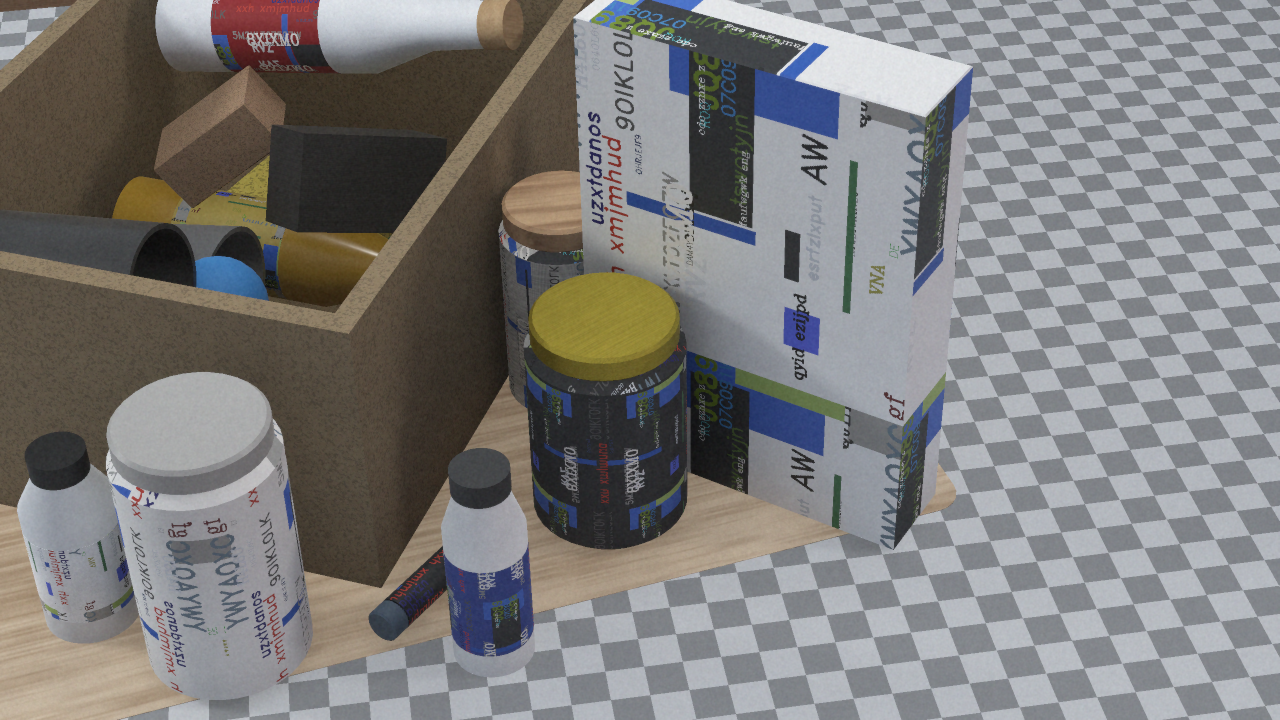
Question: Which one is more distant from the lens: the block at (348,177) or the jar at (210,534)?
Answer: block

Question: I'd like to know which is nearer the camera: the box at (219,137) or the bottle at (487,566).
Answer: bottle

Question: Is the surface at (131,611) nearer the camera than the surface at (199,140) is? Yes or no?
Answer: Yes

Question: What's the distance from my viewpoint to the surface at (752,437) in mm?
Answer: 1159

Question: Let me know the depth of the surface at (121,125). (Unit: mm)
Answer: 1354

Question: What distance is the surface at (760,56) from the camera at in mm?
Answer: 1027

